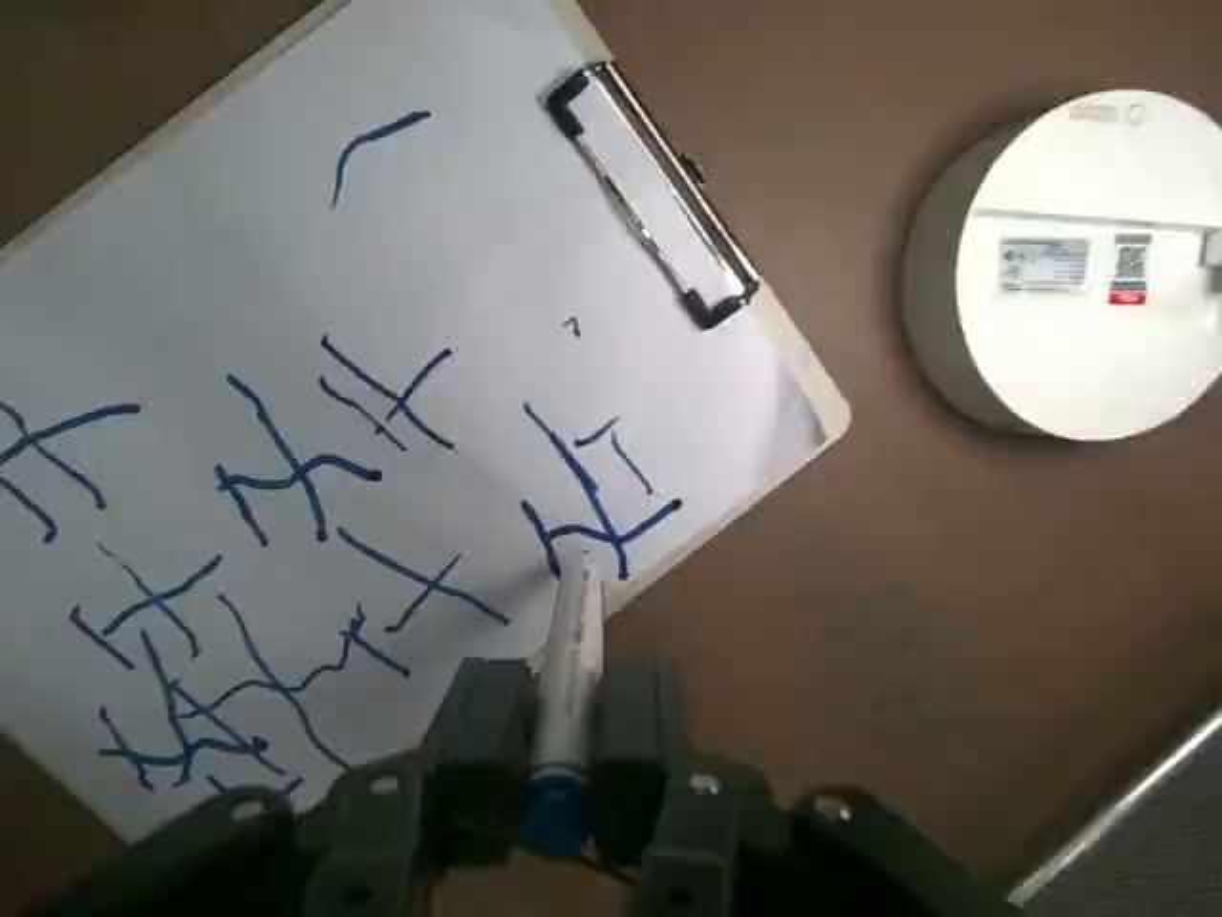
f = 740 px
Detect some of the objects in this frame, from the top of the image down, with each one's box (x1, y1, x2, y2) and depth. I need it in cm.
- white paper sheet: [0, 0, 848, 837], 25.2 cm
- round white device: [903, 90, 1222, 441], 25.6 cm

